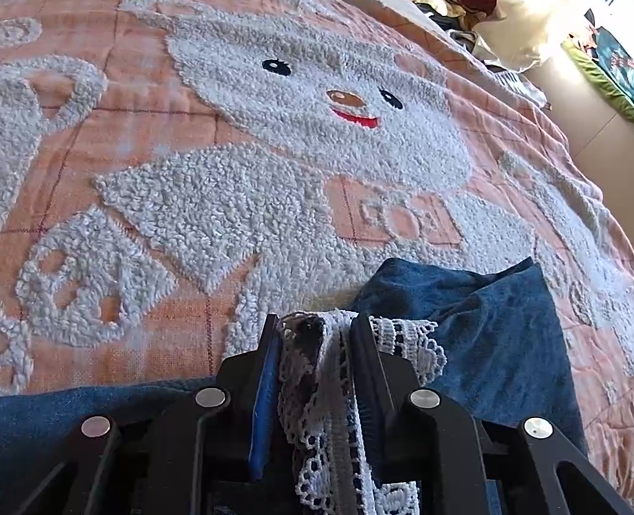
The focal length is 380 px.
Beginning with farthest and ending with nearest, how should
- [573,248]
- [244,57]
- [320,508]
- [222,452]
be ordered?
[573,248] > [244,57] > [320,508] > [222,452]

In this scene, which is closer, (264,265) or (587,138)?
(264,265)

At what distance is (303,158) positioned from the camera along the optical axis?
0.218 m

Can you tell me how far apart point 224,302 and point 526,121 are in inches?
20.46

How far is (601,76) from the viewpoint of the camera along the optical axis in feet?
4.137

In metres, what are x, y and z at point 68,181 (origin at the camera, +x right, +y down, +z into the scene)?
(-0.113, -0.033, 0.142)

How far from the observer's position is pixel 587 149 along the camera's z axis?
1391mm

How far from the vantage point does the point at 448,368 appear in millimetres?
148

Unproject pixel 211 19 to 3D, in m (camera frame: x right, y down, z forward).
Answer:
(-0.090, -0.201, 0.264)

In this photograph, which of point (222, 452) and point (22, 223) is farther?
point (22, 223)

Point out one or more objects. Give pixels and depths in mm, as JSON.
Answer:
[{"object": "fluffy white bear", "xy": [313, 104], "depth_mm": 254}]

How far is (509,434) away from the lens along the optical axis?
0.069m

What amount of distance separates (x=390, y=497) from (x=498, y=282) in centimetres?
12.1

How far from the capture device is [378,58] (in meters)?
0.375

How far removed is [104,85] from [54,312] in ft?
0.449

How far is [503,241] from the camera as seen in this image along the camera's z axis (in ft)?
0.902

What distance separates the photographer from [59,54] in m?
0.175

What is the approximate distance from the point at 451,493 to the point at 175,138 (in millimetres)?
191
